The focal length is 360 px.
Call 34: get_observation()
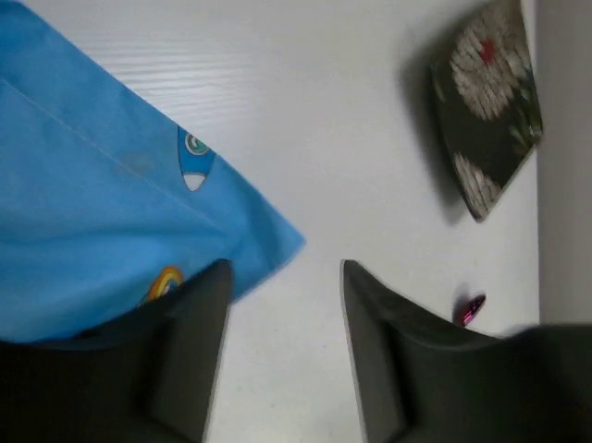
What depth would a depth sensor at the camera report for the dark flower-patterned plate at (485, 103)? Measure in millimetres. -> That's 399 mm.
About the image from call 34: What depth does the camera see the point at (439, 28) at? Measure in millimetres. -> Somewhere near 352 mm.
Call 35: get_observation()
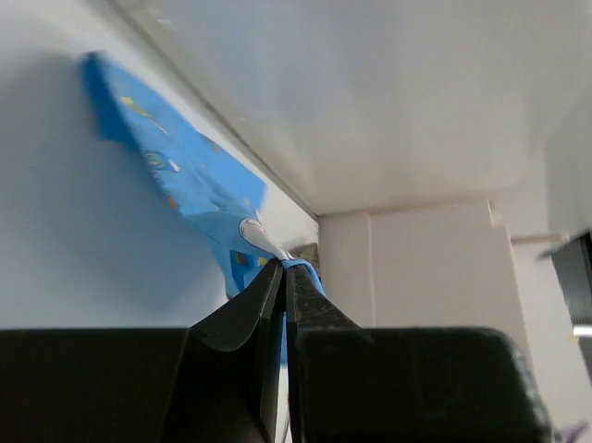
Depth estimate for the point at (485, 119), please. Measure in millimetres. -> Depth: 596 mm.
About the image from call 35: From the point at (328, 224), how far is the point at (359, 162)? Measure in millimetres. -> I get 388 mm.
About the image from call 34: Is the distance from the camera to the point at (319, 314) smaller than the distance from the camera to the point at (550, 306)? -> Yep
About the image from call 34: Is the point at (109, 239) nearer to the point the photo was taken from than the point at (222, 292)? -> Nope
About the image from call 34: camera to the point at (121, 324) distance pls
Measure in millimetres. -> Around 82 mm.
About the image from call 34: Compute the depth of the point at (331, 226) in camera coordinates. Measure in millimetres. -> Roughly 298 mm.
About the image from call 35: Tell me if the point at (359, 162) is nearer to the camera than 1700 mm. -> Yep
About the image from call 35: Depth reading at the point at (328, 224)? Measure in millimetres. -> Around 1125 mm.
